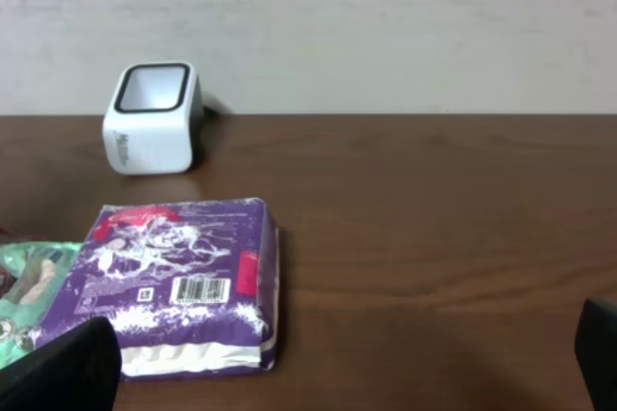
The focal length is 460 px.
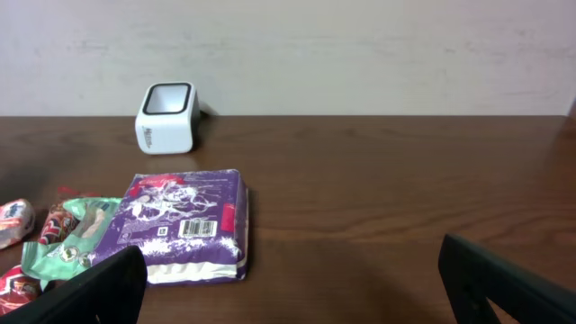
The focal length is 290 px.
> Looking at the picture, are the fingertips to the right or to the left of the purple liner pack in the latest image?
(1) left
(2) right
2
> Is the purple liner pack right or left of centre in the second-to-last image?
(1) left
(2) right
1
